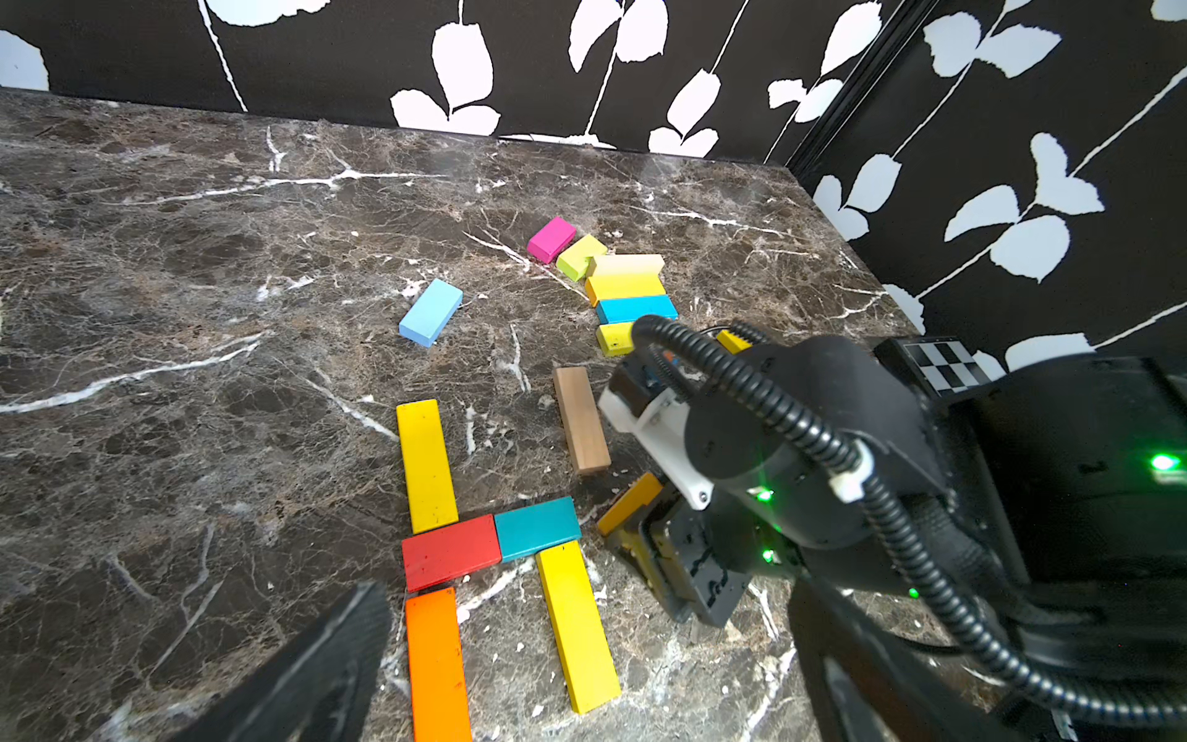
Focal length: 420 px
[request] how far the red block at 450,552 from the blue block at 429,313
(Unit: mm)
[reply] Straight line: 188 millimeters.
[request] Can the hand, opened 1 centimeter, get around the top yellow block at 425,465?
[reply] no
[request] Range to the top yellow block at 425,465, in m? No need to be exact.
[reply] 0.30 meters or so.
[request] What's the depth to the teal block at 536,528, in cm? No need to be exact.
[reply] Somewhere near 30 centimeters.
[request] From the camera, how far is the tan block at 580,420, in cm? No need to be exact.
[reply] That's 36 centimeters.
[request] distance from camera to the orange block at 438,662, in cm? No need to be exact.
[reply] The depth is 24 centimeters.
